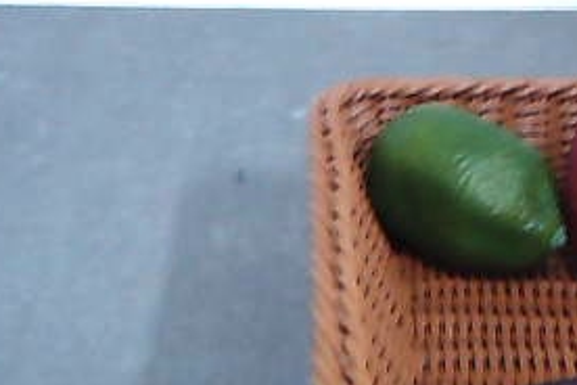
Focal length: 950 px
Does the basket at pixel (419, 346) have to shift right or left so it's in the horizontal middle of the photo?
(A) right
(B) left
(B)

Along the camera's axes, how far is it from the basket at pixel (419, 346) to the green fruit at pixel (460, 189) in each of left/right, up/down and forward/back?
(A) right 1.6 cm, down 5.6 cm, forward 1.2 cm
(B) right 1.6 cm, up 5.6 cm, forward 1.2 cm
(B)

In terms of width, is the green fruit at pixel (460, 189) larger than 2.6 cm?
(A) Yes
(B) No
(A)

